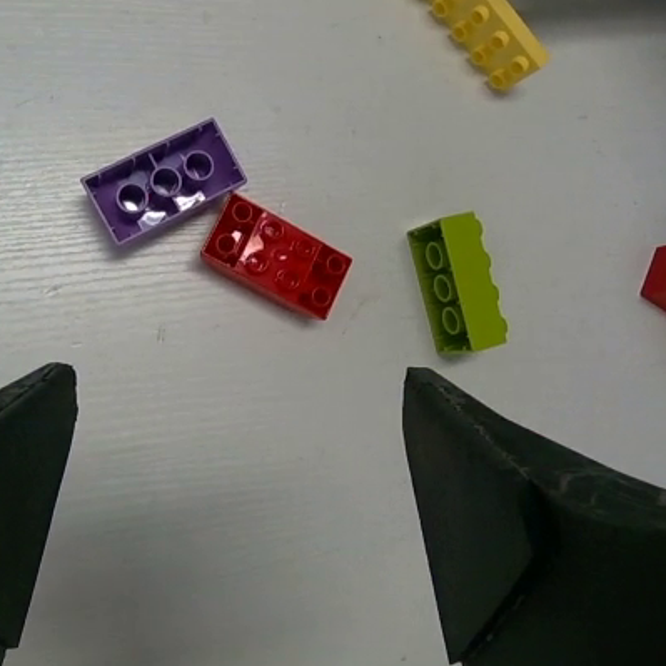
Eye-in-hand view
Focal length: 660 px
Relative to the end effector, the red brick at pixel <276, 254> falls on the right.
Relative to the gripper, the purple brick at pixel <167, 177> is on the left.
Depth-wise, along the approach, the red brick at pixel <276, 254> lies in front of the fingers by 11.9 cm.
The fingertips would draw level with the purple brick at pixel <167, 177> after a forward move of 14.1 cm.
